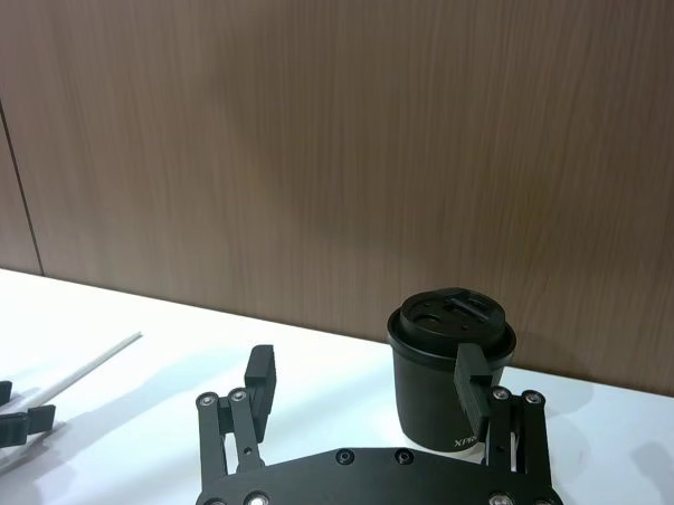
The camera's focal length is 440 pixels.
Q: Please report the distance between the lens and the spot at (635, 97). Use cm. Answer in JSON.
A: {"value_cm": 32.9}
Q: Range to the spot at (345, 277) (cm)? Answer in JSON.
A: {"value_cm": 46.4}
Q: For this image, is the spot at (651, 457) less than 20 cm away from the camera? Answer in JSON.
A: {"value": false}
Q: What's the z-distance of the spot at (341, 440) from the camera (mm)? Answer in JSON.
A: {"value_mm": 338}
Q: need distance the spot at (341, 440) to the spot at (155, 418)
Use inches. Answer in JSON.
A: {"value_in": 6.1}
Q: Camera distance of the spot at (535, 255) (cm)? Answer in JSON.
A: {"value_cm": 39.3}
